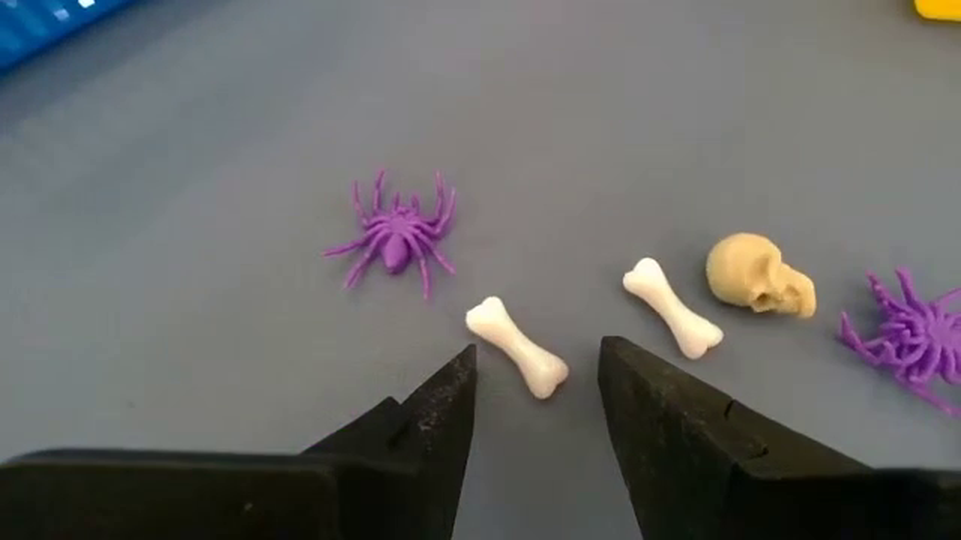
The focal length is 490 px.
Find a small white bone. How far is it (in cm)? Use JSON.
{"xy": [488, 321], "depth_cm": 10.7}
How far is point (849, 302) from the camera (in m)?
0.115
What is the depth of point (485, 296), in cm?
11.2
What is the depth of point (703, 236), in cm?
11.9
